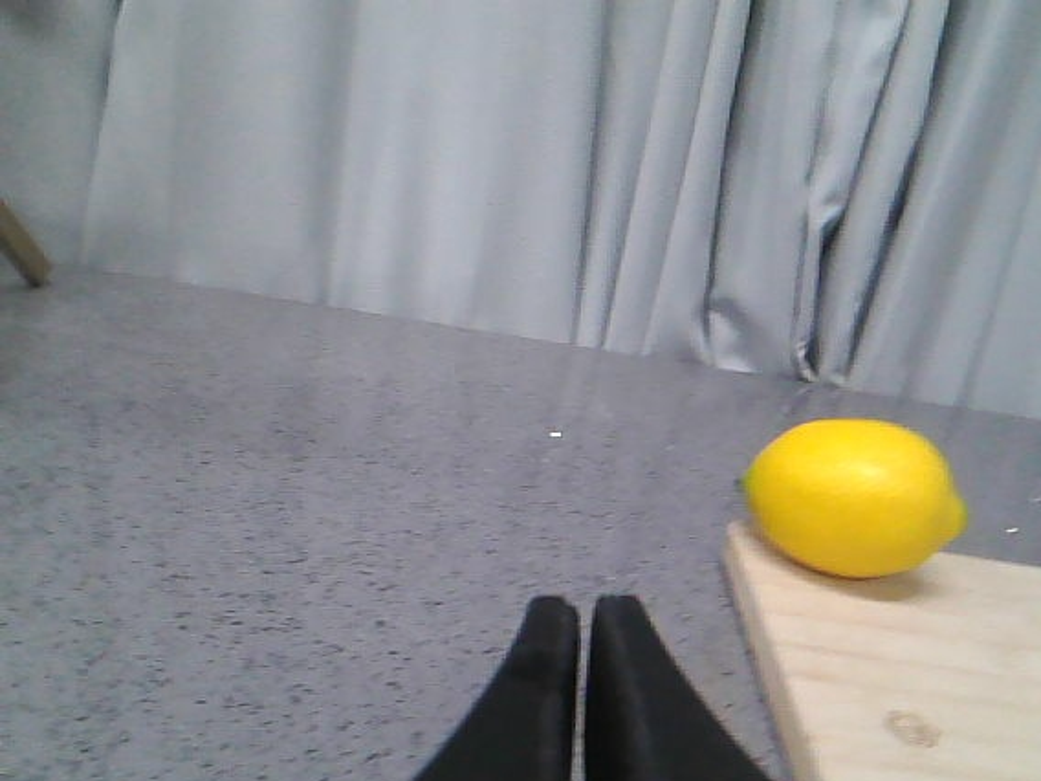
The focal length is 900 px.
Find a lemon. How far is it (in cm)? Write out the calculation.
Position in the image: (853, 495)
Opposite edges: (746, 497), (959, 497)
Size in pixels = 959 - 746 = 213 px
True size: about 8.5 cm
Depth = focal length * true size / size in pixels = 900 * 8.5 / 213 = 35.9 cm
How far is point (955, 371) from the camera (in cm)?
78.2
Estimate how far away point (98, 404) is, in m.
0.46
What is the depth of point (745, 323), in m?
0.73
